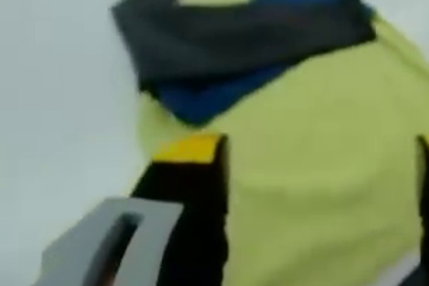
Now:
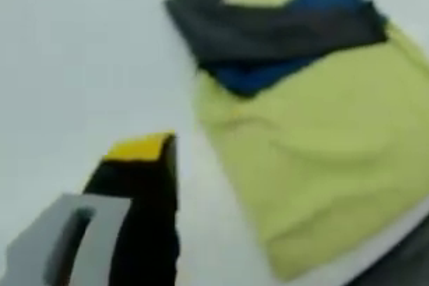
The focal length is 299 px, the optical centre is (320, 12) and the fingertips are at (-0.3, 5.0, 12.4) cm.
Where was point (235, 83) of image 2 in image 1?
[183, 107]
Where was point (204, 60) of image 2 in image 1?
[147, 80]
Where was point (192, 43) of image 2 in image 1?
[137, 59]
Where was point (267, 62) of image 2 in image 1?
[224, 77]
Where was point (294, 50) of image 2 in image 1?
[259, 59]
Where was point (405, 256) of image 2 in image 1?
out of view
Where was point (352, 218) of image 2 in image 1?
[335, 269]
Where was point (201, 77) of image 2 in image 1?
[144, 101]
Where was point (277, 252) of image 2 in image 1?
out of view
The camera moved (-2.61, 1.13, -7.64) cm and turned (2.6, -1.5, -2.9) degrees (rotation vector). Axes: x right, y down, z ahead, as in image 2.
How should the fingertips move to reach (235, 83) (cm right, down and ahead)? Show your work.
In image 1: (183, 107)
Lens distortion: too large to triangulate
Depth by eye ~ 31.0 cm
Right of the camera ~ -9.3 cm
Down from the camera ~ 7.7 cm
From the fingertips = (right, down, depth) - fingertips = (-9.3, 7.7, 31.0) - (-0.3, 5.0, 12.4) = (-9.0, 2.7, 18.6) cm
If I closed now, would that point be between the fingertips? no
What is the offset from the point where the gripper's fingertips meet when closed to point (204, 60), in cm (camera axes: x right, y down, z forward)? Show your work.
In image 1: (147, 80)
Lens distortion: too large to triangulate
Depth by eye ~ 30.9 cm
Right of the camera ~ -12.8 cm
Down from the camera ~ 5.3 cm
From the fingertips = (right, down, depth) - fingertips = (-12.8, 5.3, 30.9) - (-0.3, 5.0, 12.4) = (-12.5, 0.3, 18.5) cm
If I closed now, would that point be between the fingertips? no
